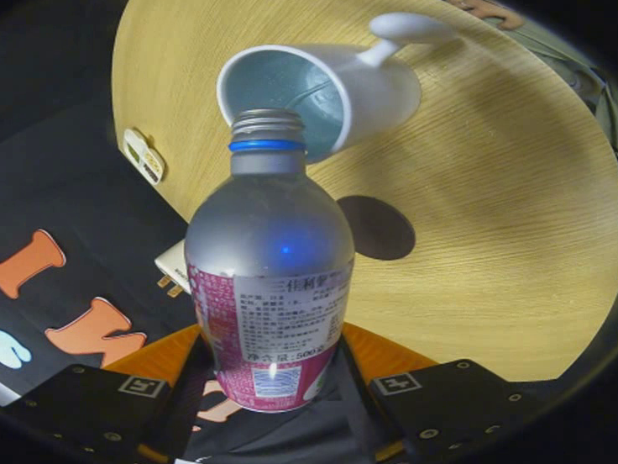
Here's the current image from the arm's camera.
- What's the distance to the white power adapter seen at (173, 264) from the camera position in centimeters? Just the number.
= 42.5
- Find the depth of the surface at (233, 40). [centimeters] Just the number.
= 17.4
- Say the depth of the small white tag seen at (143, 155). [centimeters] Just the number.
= 41.8
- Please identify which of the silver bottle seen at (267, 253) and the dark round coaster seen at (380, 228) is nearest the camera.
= silver bottle
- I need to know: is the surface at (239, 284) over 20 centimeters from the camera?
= no
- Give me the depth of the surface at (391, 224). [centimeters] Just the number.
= 23.9
